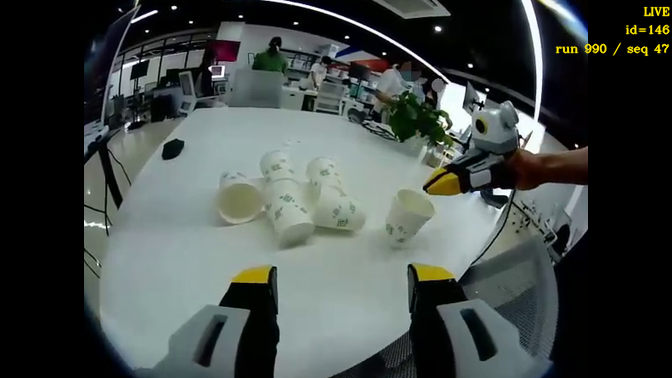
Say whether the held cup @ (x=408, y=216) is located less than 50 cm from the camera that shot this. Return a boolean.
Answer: True
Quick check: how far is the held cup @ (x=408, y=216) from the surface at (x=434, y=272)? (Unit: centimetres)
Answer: 17.1 cm.
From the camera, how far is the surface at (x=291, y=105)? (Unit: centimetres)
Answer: 251.7 cm.
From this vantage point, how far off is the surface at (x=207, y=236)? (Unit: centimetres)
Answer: 22.2 cm.
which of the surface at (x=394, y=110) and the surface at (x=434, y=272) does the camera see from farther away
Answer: The surface at (x=394, y=110).
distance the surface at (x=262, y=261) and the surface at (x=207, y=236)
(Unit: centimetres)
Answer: 10.2 cm.
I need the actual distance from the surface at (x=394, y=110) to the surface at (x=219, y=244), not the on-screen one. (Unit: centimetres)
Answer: 88.0 cm.
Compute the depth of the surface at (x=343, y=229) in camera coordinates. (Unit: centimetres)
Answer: 29.1 cm.
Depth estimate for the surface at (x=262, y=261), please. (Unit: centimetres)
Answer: 22.5 cm.
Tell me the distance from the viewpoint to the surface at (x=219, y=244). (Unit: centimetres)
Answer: 22.1 cm.
